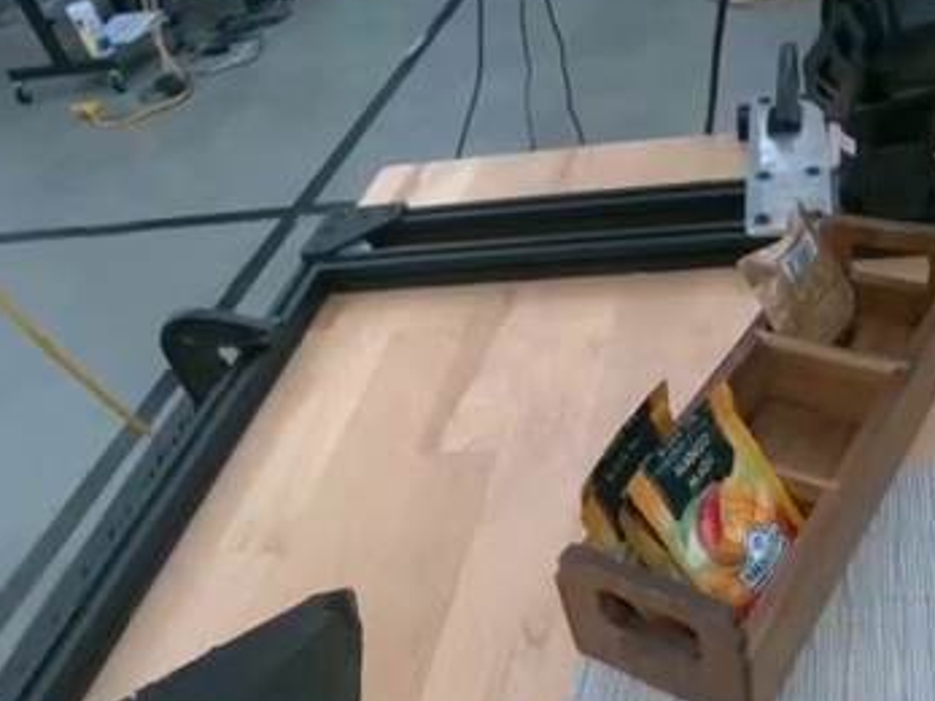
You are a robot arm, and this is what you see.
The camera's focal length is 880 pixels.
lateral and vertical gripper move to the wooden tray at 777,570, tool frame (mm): right by 62, down by 85
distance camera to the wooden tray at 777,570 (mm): 302
